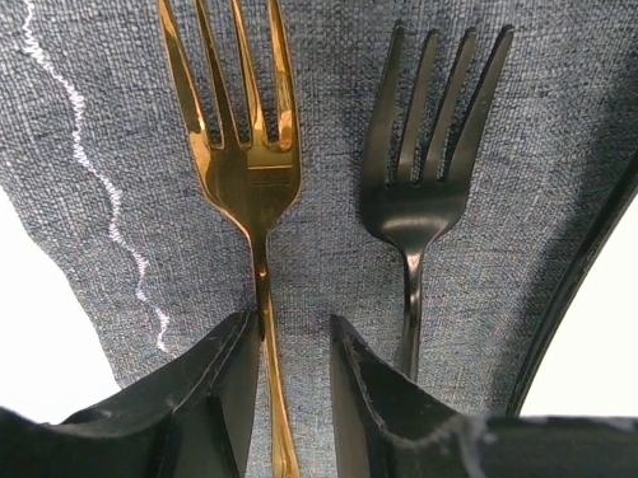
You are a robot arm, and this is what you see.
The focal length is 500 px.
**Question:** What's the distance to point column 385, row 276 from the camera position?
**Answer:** 14.0 cm or so.

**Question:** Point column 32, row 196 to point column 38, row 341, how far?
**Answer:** 5.7 cm

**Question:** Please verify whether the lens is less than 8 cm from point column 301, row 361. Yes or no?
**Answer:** No

